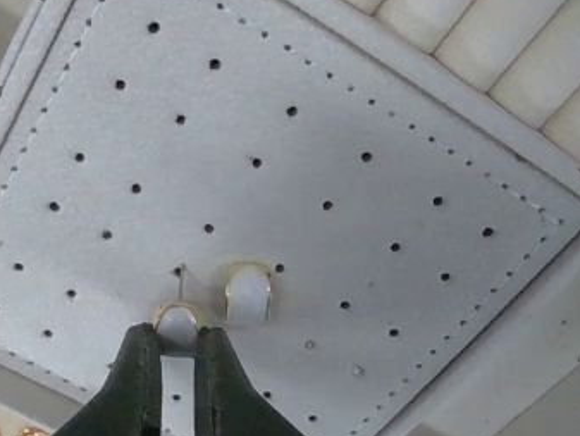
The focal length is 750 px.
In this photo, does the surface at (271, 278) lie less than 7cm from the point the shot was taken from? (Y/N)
N

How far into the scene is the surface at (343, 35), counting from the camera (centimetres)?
12.7cm

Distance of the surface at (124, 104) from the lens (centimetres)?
13.2cm

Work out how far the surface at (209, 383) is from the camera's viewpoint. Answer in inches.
4.2in

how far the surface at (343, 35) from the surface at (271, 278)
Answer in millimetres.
50mm

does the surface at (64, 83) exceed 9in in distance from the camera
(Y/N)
N

